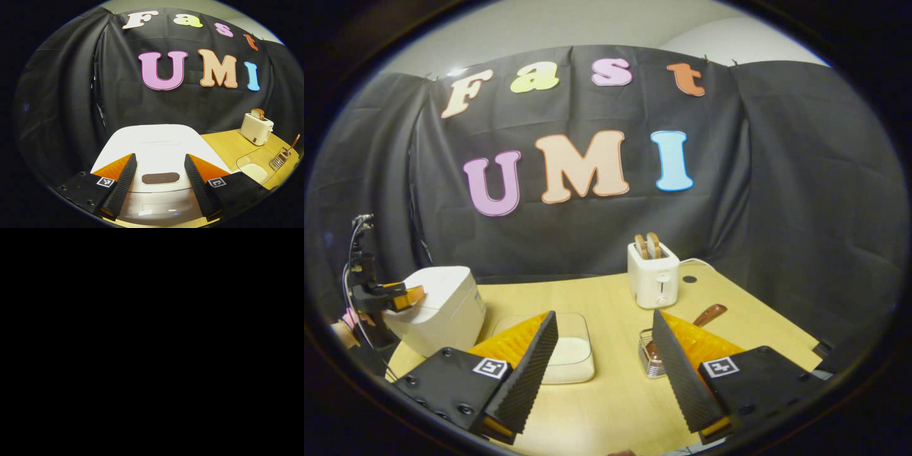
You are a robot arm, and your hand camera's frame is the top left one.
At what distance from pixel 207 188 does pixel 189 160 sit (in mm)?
67

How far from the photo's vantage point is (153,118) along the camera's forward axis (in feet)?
2.129

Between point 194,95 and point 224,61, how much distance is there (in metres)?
0.389

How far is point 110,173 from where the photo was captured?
0.286ft

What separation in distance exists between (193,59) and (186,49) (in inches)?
3.36

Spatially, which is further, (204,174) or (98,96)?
(98,96)

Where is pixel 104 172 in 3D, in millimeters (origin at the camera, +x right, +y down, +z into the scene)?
(-55, 73, 87)

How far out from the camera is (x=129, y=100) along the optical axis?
1.986ft

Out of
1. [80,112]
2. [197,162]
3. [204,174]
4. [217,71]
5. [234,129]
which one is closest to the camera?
[204,174]

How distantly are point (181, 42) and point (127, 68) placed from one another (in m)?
0.406

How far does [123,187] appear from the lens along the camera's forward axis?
7.5 cm

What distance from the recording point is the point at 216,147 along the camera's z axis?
0.434 metres

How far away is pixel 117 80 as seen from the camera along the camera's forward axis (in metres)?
0.562

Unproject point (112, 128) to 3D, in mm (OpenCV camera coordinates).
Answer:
(-264, 107, 637)

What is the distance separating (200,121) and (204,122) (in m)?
0.034

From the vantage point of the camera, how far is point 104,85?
54.6 centimetres

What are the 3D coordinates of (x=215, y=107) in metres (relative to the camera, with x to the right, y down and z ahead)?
(0.438, -0.057, 0.603)

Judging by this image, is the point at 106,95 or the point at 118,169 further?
the point at 106,95

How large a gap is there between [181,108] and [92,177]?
24.59 inches

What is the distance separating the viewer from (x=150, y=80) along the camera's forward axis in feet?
1.944

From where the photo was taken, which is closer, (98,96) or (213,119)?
(98,96)

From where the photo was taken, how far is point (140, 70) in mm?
588

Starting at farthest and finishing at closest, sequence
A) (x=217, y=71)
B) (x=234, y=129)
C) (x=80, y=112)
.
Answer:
(x=234, y=129), (x=217, y=71), (x=80, y=112)
